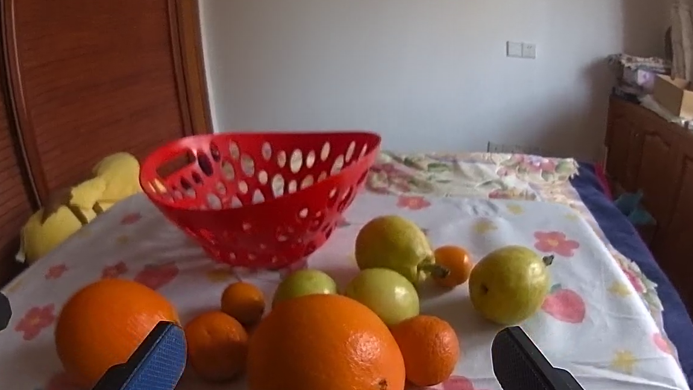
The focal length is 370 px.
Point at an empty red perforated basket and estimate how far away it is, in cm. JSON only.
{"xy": [260, 205], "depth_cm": 26.2}
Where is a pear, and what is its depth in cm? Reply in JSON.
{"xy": [510, 283], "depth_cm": 23.1}
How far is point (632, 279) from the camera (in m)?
0.63
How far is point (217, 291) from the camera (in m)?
0.32
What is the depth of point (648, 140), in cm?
128.0
